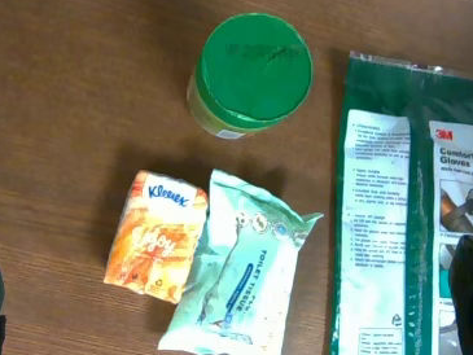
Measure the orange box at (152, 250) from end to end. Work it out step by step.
Actual size ≈ 7.5 cm
Opposite edges: (139, 293), (175, 180)
Apparent size = √((175 − 139)² + (293 − 180)²) = 119 px
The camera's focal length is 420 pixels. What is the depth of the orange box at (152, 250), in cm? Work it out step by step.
Depth = focal length × actual size / apparent size = 420 × 7.5 / 119 = 26.5 cm
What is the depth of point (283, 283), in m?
0.266
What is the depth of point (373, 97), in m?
0.337
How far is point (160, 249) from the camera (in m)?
0.272
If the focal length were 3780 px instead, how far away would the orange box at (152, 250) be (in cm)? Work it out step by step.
Depth = focal length × actual size / apparent size = 3780 × 7.5 / 119 = 238.2 cm
